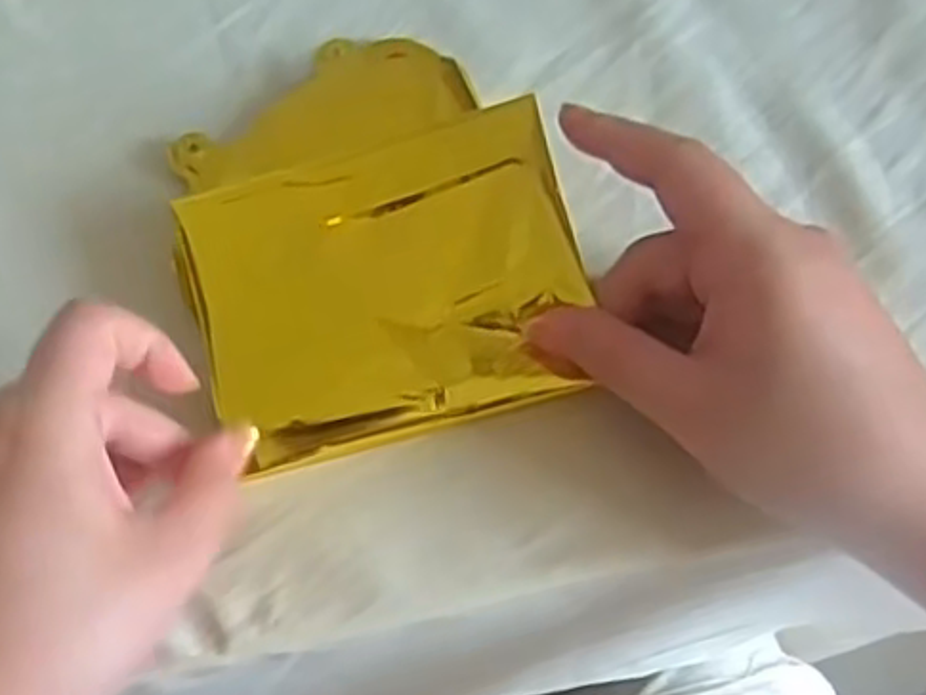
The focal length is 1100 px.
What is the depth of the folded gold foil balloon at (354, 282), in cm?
37.6
